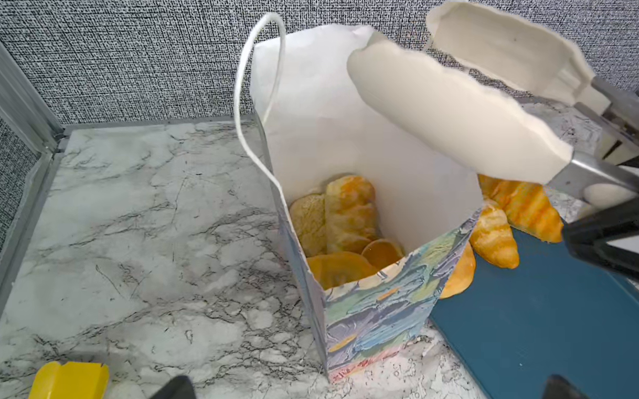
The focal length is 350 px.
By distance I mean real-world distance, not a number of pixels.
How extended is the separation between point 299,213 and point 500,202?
296 millimetres

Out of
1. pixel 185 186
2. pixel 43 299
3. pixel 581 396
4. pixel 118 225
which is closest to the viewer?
pixel 581 396

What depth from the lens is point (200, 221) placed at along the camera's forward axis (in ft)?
1.72

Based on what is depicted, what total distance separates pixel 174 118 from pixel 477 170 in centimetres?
60.4

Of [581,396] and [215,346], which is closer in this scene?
[581,396]

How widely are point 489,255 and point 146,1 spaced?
579 millimetres

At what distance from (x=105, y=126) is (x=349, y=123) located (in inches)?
17.83

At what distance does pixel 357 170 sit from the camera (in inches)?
17.96

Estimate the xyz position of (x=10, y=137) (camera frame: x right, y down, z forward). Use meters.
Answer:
(-0.464, -0.089, 0.605)

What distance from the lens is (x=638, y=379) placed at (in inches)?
14.95

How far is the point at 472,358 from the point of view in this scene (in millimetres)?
404

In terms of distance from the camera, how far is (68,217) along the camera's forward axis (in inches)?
20.97

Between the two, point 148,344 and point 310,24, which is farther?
point 310,24

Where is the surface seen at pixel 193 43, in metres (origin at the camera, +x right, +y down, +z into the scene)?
(-0.190, -0.227, 0.575)

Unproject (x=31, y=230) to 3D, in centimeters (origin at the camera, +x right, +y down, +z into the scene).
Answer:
(-37.8, 3.9, 52.5)

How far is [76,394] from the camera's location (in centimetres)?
39.3

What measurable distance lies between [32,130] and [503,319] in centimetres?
76.1

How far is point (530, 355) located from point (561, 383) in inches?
15.87

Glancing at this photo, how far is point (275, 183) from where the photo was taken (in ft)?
0.79

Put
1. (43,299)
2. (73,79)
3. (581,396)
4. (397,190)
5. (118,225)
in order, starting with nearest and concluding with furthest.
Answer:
(581,396)
(397,190)
(43,299)
(118,225)
(73,79)

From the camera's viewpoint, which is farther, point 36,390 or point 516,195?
point 516,195

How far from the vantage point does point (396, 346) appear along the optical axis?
0.40 m

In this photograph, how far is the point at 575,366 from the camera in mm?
392
